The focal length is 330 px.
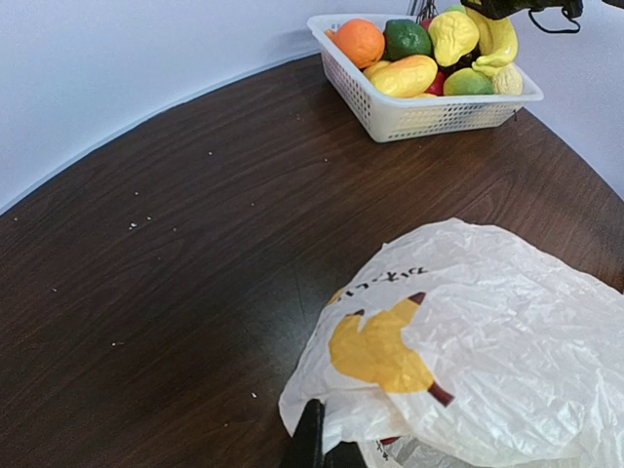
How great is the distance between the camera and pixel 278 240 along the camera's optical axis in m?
0.35

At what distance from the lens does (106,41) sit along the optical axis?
320 millimetres

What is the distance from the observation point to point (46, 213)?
338mm

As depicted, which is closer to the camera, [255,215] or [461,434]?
[461,434]

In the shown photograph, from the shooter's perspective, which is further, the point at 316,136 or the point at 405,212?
the point at 316,136

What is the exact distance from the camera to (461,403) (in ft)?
0.25

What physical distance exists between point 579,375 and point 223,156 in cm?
42.2

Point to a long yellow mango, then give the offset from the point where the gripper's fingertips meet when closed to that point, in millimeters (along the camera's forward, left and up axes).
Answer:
(408, 74), offset (274, -110, 267)

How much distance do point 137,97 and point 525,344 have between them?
0.55 metres

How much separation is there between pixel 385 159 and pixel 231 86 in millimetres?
284

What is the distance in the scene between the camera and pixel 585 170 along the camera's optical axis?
50.4 centimetres

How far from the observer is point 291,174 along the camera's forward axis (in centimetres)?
40.3

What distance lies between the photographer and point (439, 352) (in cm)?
8.8

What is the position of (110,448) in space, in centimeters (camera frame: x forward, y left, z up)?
(22.4, 19.7, -19.2)

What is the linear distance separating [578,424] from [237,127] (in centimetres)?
47.5

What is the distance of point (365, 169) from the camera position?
419mm

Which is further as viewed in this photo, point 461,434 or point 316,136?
point 316,136

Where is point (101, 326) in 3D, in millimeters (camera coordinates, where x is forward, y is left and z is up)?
(282, 226, -85)
